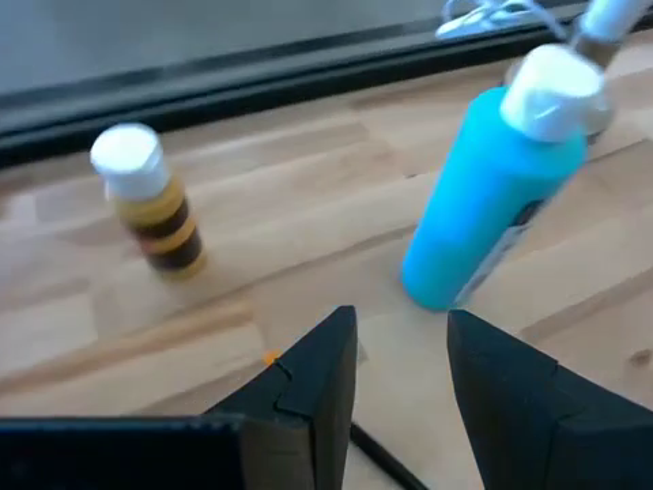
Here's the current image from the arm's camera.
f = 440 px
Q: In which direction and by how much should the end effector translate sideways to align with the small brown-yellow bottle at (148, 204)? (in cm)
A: Approximately 10.9 centimeters to the left.
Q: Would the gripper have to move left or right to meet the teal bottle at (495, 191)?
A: Hmm, right.
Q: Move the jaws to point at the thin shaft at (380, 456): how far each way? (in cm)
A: Shift it 0.1 centimeters to the left and 12.4 centimeters down.
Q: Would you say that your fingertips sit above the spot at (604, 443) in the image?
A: Yes.
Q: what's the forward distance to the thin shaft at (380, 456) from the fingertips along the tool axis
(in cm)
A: The thin shaft at (380, 456): 8.2 centimeters.
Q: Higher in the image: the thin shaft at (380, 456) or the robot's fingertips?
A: In the image, the robot's fingertips appear higher than the thin shaft at (380, 456).
